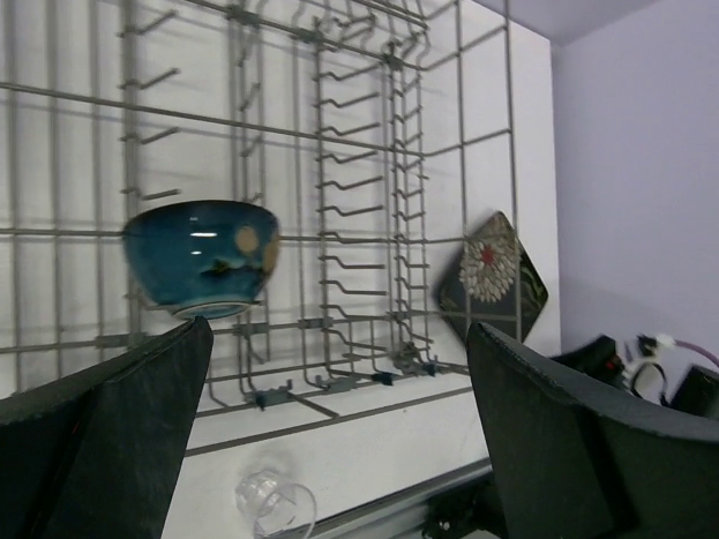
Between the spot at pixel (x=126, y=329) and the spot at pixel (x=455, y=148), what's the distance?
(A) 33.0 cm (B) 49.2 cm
(B)
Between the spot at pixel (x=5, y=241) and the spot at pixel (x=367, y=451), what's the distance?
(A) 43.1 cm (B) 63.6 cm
(A)
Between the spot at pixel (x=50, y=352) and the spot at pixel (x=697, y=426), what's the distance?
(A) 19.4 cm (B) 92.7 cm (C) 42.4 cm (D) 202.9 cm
(C)
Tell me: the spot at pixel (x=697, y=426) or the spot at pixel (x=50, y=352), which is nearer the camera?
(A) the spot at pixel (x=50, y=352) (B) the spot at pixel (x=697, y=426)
(B)
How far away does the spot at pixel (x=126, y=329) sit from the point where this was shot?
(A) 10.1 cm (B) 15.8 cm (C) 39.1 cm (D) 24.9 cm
(C)
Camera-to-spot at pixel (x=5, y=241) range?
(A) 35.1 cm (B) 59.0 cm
(A)
